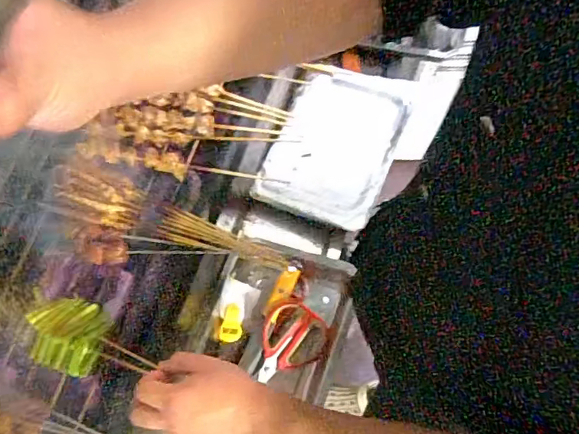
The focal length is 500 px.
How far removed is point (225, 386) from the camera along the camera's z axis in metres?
0.48

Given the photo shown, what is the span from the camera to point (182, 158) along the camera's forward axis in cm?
65.9

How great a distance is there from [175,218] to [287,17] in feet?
1.02

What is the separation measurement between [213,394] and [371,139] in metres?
0.56

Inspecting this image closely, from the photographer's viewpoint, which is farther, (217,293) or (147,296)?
(217,293)

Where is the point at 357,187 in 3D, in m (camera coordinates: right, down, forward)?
(0.111, -0.047, 0.862)

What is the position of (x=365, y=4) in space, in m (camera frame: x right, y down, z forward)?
(0.054, -0.151, 0.390)

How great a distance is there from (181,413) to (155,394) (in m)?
0.03

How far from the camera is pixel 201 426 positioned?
1.530ft

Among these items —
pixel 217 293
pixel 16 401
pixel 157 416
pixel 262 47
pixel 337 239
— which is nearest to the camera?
pixel 262 47

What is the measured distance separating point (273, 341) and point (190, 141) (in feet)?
1.06

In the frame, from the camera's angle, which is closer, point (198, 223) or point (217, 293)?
point (198, 223)

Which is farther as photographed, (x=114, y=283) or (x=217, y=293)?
(x=217, y=293)

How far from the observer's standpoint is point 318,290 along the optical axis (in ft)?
2.65

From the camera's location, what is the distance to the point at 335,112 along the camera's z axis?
3.019 ft

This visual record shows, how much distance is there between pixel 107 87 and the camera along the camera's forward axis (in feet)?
0.95

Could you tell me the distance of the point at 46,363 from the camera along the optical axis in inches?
21.01

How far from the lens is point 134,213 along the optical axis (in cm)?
62.4

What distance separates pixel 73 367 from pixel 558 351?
55.1 centimetres

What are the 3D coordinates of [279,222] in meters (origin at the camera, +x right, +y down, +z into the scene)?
(-0.018, 0.011, 0.880)

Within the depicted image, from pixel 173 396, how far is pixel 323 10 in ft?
1.16

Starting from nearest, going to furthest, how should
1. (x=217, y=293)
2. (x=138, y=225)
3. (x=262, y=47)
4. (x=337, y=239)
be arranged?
(x=262, y=47)
(x=138, y=225)
(x=217, y=293)
(x=337, y=239)

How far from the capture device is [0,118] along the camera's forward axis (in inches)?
8.83
